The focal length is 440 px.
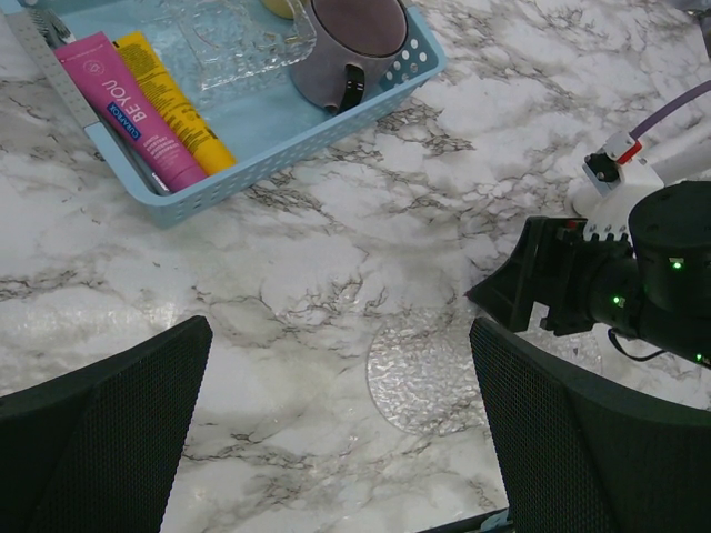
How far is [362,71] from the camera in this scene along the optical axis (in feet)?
1.162

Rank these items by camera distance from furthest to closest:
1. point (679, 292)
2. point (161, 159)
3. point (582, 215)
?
point (582, 215)
point (161, 159)
point (679, 292)

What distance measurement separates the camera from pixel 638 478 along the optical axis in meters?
0.061

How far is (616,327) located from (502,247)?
17.2 cm

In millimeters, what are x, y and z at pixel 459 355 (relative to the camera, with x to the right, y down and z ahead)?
(99, 83, 430)

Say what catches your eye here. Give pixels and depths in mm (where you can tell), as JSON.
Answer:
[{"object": "blue basket", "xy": [279, 150], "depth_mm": 309}, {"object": "clear dish", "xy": [239, 38]}, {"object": "pink tube", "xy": [123, 106], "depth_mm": 319}, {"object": "thin whitish toothbrush", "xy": [152, 178]}]

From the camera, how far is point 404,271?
42.6cm

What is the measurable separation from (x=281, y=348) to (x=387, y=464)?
0.453 ft

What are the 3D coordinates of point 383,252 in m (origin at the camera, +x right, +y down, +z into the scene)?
(0.024, -0.019, 0.421)

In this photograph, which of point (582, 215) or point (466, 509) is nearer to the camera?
point (466, 509)

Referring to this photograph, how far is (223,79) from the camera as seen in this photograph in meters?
0.331

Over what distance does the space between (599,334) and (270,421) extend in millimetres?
394

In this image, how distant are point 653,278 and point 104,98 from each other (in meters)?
0.392

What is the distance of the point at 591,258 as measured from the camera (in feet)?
1.133

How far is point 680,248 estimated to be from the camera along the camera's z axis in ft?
0.766

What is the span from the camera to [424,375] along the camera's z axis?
0.410m

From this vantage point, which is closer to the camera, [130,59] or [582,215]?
[130,59]

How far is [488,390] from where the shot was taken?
13.2 centimetres
